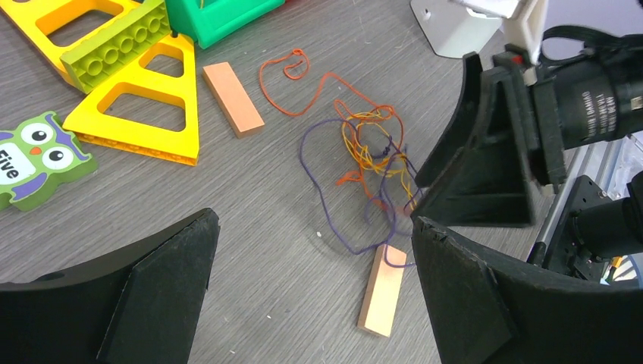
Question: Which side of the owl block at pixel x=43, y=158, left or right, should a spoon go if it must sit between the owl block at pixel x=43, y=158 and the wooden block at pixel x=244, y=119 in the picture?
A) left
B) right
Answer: B

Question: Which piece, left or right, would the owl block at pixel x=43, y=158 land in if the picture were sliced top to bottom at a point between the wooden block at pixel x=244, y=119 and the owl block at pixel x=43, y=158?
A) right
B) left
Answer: B

